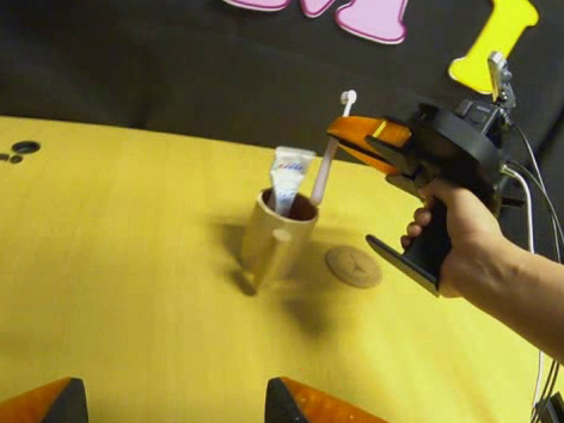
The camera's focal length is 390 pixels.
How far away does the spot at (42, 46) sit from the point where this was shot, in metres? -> 0.501 m
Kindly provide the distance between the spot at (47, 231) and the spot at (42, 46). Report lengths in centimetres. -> 38.2 cm
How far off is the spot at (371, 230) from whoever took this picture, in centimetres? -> 67.0 cm
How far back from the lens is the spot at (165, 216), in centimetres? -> 51.8 cm
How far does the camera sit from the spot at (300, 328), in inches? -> 16.9 in
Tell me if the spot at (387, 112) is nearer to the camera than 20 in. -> no
